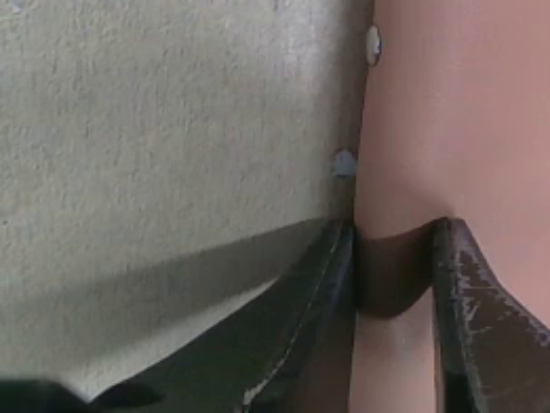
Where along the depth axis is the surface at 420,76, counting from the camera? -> Looks like 0.126 meters.
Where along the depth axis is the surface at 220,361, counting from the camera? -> Looks like 0.087 meters.
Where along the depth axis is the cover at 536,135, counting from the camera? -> Looks like 0.141 meters.
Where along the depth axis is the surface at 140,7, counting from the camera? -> Looks like 0.121 meters.
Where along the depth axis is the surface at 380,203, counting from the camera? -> Looks like 0.140 meters.
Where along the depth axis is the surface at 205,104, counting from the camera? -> Looks like 0.132 meters.
